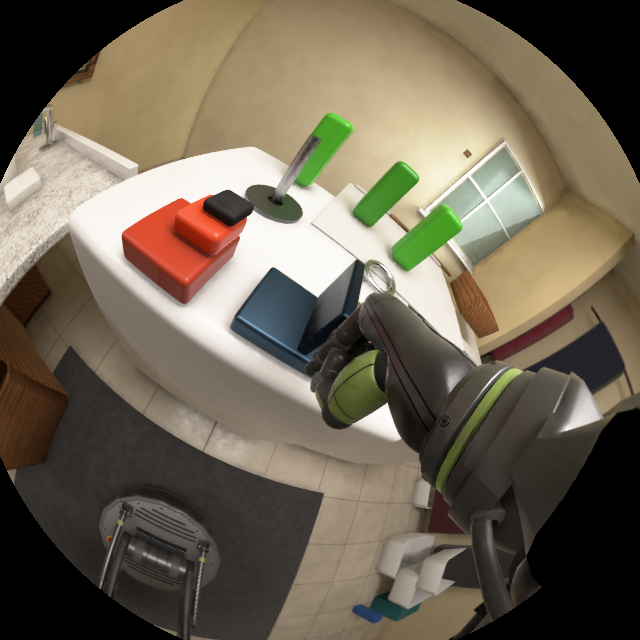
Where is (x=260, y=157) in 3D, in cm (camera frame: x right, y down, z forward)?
(-20.5, -55.9, 54.9)

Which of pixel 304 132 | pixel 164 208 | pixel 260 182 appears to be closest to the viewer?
pixel 164 208

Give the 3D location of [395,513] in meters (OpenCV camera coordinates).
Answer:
(0.621, 1.592, 1.119)

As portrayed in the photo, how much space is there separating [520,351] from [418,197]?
5.943ft

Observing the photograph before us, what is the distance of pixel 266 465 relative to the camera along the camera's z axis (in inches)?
36.65

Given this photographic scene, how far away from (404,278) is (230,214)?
22.40 inches

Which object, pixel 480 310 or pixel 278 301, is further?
pixel 480 310

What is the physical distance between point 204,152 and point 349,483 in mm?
3328

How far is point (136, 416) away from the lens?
65.9 centimetres

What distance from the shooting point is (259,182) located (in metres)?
0.455

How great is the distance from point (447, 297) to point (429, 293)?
251mm

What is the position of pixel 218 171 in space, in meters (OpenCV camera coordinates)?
(-0.253, -0.370, 0.388)

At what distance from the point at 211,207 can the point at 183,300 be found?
0.113 metres

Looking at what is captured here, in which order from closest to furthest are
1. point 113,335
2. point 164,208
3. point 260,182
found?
point 164,208 → point 260,182 → point 113,335

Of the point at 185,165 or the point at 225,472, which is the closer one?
the point at 185,165

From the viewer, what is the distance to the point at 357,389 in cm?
9.7

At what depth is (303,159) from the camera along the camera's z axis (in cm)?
33.6

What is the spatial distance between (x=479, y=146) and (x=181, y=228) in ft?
7.016

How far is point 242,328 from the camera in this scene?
0.759 feet

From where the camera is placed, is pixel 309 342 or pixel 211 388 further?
pixel 211 388

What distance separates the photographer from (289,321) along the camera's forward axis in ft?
0.854

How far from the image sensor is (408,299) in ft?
1.858

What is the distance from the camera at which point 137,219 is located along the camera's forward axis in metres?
0.219
